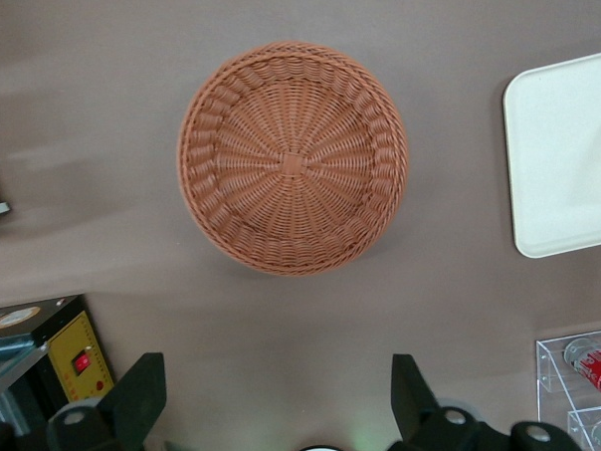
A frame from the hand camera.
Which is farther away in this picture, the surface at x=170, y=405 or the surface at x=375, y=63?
the surface at x=170, y=405
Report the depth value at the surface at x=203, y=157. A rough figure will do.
20in
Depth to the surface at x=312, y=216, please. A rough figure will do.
22in
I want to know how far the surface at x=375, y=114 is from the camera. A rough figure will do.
19in
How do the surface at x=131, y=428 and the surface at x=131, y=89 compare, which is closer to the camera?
the surface at x=131, y=428
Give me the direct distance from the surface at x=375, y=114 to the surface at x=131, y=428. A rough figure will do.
17in
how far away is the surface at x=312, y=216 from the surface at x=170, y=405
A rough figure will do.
16in
